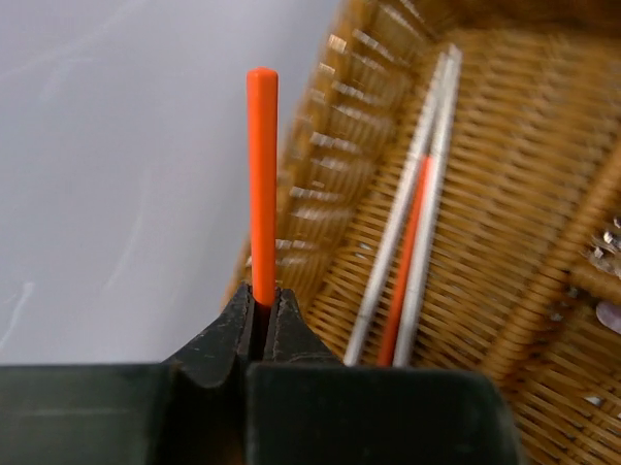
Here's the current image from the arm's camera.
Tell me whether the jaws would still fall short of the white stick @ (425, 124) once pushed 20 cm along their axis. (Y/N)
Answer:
N
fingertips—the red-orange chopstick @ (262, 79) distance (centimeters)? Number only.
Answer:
8.4
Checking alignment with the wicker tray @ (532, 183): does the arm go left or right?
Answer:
right
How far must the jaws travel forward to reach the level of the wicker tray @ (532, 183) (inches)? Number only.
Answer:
2.0
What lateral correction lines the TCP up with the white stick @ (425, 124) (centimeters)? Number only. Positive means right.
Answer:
+7.5
